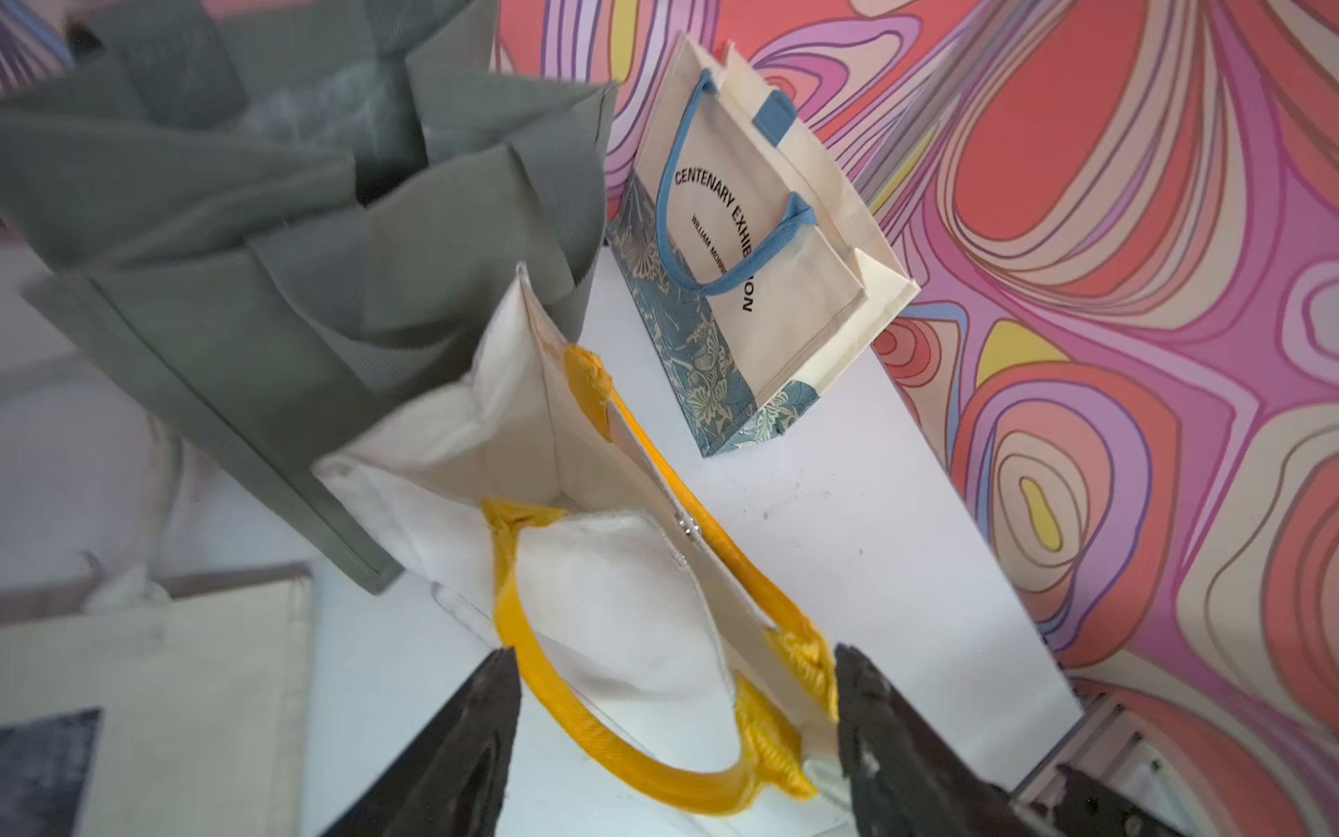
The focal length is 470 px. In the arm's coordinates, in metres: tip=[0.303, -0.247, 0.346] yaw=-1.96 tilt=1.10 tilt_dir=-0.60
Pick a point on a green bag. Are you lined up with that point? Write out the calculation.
Green bag: pixel (286, 187)
Going straight down, the gripper lands at: (509, 727)
Gap right in the picture ≈ -0.136 m
Gap up in the picture ≈ 0.152 m
Picture right, in the arm's axes = (cos(yaw), sin(yaw)) = (cos(-1.96), sin(-1.96)) = (-0.379, -0.925)
Picture up, in the arm's axes = (-sin(yaw), cos(yaw)) = (0.925, -0.379)
Move = gap right * picture right + gap up * picture up = -0.136 * (-0.379, -0.925) + 0.152 * (0.925, -0.379) = (0.192, 0.068) m
New position = tip + move = (0.303, -0.247) + (0.192, 0.068) = (0.495, -0.179) m
Length of the move = sqrt(0.192^2 + 0.068^2) = 0.204 m
Lined up (within 0.02 m)? 0.204 >= 0.02, so no
